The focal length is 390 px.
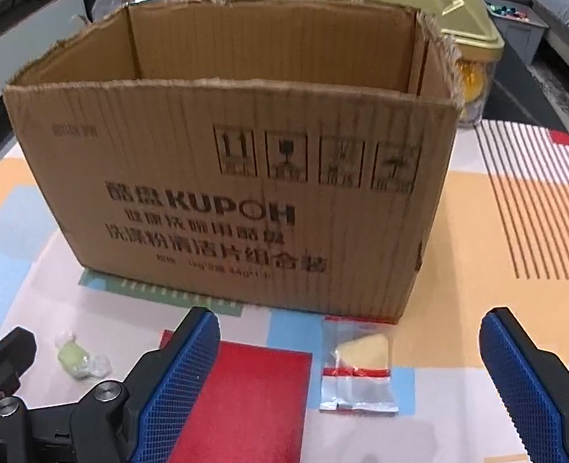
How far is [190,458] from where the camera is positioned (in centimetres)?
19.0

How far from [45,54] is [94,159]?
9.0 cm

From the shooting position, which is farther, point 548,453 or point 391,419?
point 391,419

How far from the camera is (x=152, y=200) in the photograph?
0.193m

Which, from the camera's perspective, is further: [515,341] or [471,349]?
[471,349]

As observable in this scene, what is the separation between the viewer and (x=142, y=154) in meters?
0.172

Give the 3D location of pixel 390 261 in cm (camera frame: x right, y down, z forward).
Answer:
(5.2, 1.5, 18.8)

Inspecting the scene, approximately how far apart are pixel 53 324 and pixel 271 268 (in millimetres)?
178

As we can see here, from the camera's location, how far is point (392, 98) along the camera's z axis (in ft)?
0.413

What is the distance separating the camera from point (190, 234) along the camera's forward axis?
20.8cm

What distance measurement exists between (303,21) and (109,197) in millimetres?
173

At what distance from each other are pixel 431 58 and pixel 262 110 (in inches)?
4.56

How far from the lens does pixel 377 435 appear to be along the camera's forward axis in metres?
0.192

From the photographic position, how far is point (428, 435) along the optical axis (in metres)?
0.188

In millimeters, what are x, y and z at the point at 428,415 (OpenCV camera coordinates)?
(78, 107, 196)

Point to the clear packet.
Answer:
(358, 368)

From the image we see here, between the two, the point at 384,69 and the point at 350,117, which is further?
the point at 384,69

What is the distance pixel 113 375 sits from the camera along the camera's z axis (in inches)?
8.87
